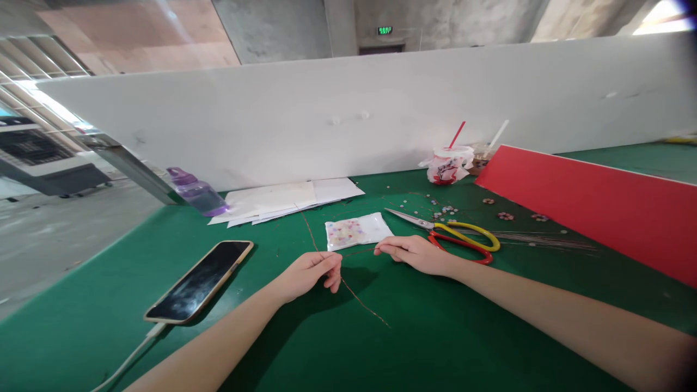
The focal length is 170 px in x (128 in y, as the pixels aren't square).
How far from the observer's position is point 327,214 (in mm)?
444

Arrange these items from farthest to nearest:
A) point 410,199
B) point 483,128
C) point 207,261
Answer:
point 483,128
point 410,199
point 207,261

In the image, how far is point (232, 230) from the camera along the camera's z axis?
1.373 feet

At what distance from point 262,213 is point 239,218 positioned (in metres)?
0.065

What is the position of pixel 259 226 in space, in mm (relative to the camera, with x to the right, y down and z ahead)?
(-237, 102, 424)

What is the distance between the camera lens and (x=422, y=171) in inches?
24.69

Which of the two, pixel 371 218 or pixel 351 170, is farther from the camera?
pixel 351 170

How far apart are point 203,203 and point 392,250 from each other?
51.4cm

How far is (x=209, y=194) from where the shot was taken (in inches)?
17.79

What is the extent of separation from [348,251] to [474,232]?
0.260m

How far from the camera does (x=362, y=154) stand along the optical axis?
0.590 metres

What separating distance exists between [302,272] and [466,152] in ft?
1.708

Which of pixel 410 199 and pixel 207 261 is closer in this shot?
pixel 207 261

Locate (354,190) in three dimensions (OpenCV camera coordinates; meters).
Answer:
(0.001, -0.019, 0.527)

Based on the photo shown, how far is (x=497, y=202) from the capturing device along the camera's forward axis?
1.423 feet

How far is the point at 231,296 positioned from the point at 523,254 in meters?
0.495

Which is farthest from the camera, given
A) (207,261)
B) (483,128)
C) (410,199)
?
(483,128)

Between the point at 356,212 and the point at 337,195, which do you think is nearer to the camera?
the point at 356,212

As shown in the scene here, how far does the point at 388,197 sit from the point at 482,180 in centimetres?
29.1

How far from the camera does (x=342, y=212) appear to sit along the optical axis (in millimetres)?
446

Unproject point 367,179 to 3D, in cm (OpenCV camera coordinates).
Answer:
(4.5, -7.5, 60.4)

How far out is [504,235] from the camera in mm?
330

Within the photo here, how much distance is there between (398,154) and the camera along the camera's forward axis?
57.7 cm
